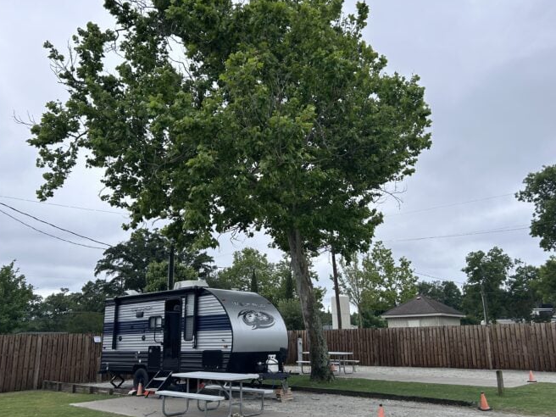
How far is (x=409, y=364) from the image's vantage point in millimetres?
24713

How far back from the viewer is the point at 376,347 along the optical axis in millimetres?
25992

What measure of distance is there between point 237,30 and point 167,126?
4184mm

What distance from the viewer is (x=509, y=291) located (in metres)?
78.9

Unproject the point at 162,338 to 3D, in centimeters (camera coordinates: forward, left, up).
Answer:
(1447, 352, -396)

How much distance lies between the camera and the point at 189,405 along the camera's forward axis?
12.4m

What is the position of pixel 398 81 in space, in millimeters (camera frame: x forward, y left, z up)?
(16005, -4036, 4239)

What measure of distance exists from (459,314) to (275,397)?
38.9 m

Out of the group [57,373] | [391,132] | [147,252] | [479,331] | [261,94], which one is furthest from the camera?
[147,252]

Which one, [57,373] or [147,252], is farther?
[147,252]

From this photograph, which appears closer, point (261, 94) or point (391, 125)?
point (261, 94)

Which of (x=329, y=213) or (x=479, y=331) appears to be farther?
(x=479, y=331)

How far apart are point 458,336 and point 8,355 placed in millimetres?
19666

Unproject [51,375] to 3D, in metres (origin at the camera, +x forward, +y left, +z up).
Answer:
(18.89, 9.03, -6.66)

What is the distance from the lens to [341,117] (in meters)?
14.9

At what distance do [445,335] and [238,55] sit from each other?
18.2 metres

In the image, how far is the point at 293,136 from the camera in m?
11.8

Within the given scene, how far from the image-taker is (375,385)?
15.6m

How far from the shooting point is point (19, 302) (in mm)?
42213

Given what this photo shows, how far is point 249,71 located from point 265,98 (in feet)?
2.52

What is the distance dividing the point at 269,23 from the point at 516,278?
78888 millimetres

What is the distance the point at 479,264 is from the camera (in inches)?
3112

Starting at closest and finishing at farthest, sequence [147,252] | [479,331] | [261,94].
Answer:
[261,94] → [479,331] → [147,252]
